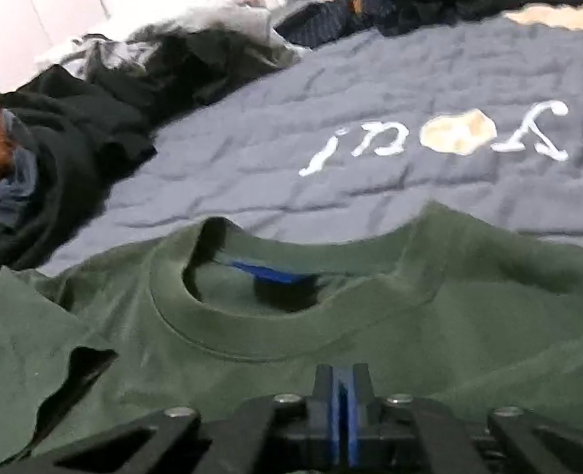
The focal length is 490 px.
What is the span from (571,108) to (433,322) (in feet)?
0.74

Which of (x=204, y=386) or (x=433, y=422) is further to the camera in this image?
(x=204, y=386)

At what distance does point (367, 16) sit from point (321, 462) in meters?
0.76

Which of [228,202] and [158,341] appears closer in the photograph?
[158,341]

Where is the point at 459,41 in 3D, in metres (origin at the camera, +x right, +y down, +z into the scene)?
(0.199, -0.241, 0.546)

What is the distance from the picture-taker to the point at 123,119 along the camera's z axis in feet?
1.86

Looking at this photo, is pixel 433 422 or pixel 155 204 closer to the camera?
pixel 433 422

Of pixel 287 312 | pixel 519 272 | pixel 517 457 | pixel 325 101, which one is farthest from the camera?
pixel 325 101

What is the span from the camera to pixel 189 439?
0.08 meters

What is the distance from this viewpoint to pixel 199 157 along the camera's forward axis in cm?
49.0

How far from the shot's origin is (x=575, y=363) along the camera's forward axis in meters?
0.13

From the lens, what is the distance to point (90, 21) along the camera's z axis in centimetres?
220.5

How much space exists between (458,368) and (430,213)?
94 millimetres

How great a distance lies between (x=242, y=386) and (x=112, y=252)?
0.18m

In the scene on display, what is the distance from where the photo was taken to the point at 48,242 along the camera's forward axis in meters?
0.44

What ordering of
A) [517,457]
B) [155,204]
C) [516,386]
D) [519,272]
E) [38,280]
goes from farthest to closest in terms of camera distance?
[155,204] > [38,280] > [519,272] > [516,386] > [517,457]

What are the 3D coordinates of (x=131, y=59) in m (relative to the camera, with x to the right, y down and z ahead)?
(-0.225, -0.245, 0.635)

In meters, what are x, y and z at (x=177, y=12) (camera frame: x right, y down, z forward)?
(-0.181, -0.344, 0.697)

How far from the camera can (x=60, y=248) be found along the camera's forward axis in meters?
0.44

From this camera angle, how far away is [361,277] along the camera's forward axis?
251 millimetres

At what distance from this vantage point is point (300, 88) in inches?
22.34

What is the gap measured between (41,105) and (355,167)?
40.8 cm

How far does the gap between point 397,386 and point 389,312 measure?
0.128ft
